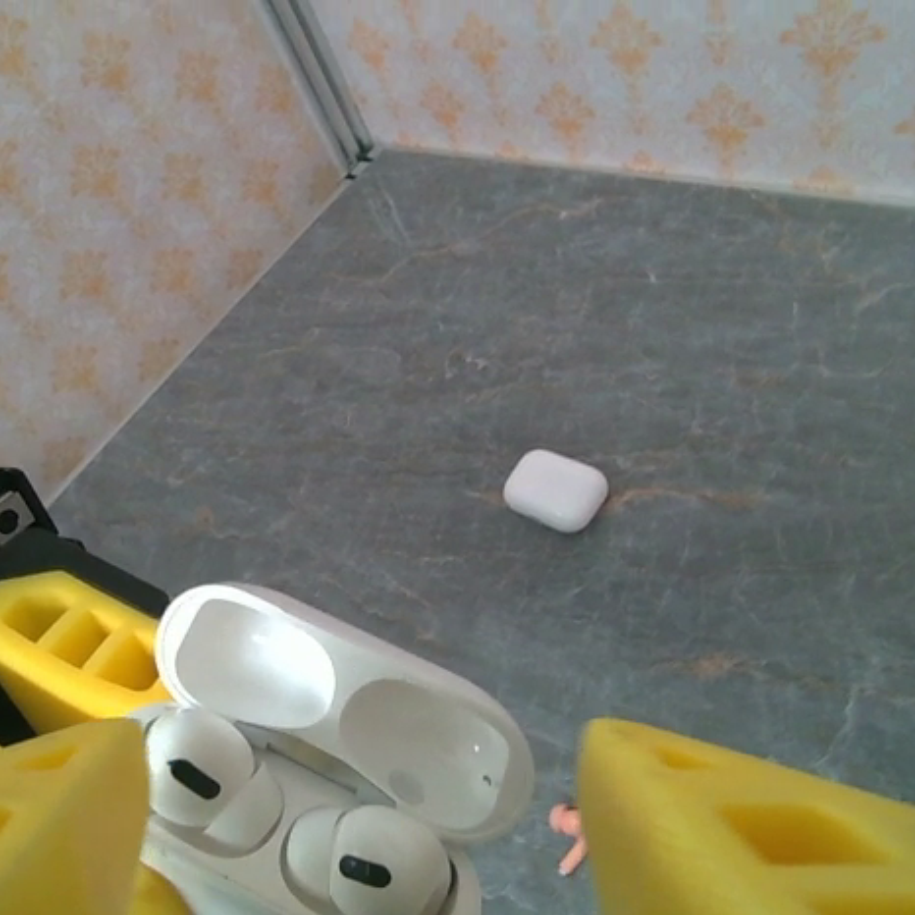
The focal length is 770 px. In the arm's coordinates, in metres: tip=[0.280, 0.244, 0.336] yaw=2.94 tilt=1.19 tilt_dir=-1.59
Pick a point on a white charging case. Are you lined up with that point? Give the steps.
White charging case: at (273, 841)
Where the gripper would land, going straight down: (429, 804)
Offset right in the image ~ -0.020 m
Offset up in the image ~ -0.005 m
Image right, in the arm's axes = (cos(yaw), sin(yaw)) = (cos(2.94), sin(2.94)) = (-0.980, 0.200)
Image up, in the arm's axes = (-sin(yaw), cos(yaw)) = (-0.200, -0.980)
Move = offset right * image right + offset up * image up = -0.020 * (-0.980, 0.200) + (-0.005) * (-0.200, -0.980) = (0.021, 0.001) m
Target = tip + move = (0.280, 0.244) + (0.021, 0.001) = (0.301, 0.245) m
Distance to move = sqrt(0.021**2 + 0.001**2) = 0.021 m
Lined up (within 0.02 m)? 0.021 >= 0.02, so no
